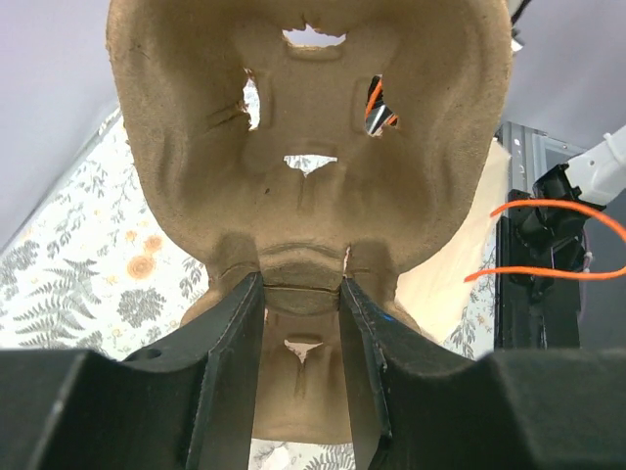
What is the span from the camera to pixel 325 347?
167mm

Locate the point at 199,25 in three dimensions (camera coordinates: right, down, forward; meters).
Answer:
(-0.031, -0.063, 0.113)

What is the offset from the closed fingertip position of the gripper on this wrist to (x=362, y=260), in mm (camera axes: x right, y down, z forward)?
(22, -10, -10)

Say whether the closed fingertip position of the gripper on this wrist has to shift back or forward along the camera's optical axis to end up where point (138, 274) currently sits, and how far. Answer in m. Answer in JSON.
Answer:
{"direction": "forward", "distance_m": 0.395}

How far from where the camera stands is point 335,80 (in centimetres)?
13.6

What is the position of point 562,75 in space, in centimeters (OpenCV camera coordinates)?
(48.5, -30.6, 71.3)

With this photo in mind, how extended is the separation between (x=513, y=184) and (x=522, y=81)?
20.6 cm

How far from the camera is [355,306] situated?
11.0 cm

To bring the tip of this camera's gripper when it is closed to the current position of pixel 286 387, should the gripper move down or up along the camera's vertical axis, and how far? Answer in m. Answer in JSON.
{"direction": "down", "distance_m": 0.049}

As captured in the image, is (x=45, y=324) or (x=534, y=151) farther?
(x=534, y=151)

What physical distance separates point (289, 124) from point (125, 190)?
1.798 ft

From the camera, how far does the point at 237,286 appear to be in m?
0.130

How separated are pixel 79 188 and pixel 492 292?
67.5 cm

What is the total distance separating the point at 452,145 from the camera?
10.9 cm

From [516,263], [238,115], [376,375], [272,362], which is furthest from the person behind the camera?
[516,263]

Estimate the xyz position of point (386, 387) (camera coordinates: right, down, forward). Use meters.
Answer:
(0.014, 0.025, 0.065)

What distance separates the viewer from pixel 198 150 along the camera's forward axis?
0.125 meters

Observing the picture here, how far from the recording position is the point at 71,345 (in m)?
0.485

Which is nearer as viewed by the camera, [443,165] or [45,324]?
[443,165]

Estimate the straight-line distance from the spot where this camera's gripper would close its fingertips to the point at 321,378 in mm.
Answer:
50

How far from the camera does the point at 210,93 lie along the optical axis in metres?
0.126

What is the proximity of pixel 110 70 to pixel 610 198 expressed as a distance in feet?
2.710

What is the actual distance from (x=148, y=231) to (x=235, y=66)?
1.650 feet

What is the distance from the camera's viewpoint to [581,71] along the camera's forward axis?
0.699 metres

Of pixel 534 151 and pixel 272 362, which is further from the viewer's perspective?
pixel 534 151

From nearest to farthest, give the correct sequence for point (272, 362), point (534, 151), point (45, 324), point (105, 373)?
point (105, 373), point (272, 362), point (45, 324), point (534, 151)

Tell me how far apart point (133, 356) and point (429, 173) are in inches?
3.67
